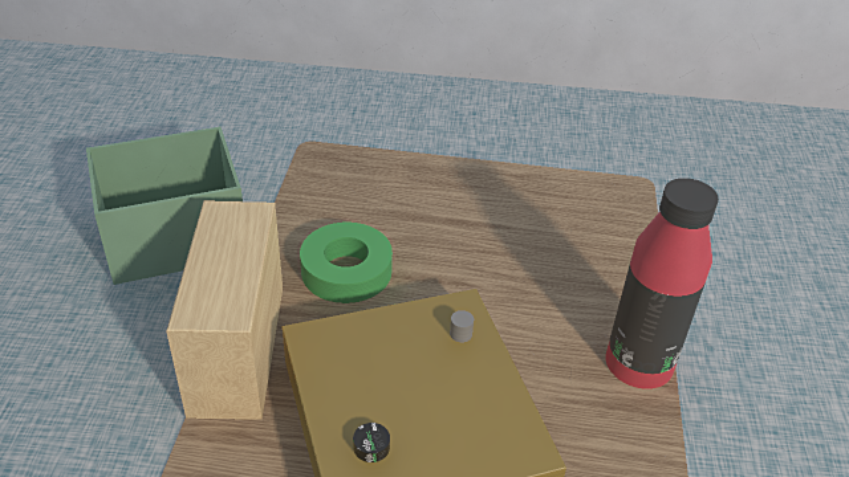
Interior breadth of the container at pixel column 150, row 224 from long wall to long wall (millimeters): 74
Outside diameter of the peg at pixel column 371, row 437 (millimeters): 20
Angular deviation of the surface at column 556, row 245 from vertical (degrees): 90
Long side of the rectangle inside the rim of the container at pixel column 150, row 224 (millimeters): 92
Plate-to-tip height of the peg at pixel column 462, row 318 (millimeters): 14
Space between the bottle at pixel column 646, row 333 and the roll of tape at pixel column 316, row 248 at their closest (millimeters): 160
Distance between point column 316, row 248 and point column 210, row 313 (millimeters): 146
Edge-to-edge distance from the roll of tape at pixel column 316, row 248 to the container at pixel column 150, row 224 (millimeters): 41
